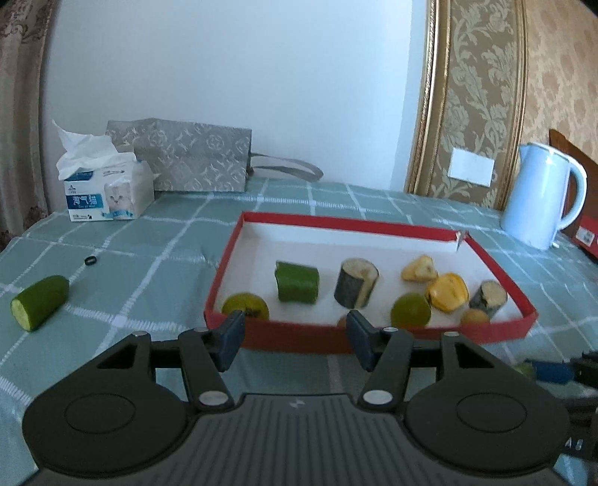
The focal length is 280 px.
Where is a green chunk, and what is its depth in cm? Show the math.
Pixel: (298, 282)
Endpoints: (276, 281), (318, 284)
Size in pixels = sqrt((318 - 276)^2 + (284 - 281)^2) = 42 px
True size ≈ 3.6 cm
Distance = focal length * true size / size in pixels = 280 * 3.6 / 42 = 24.0 cm
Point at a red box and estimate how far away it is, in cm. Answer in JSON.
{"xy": [250, 272], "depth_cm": 28.5}
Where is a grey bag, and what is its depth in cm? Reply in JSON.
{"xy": [187, 156], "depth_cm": 46.8}
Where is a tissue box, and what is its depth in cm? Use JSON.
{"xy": [119, 191], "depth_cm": 34.2}
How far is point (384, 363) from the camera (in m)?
0.078
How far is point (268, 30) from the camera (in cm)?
60.0
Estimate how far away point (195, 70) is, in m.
0.640
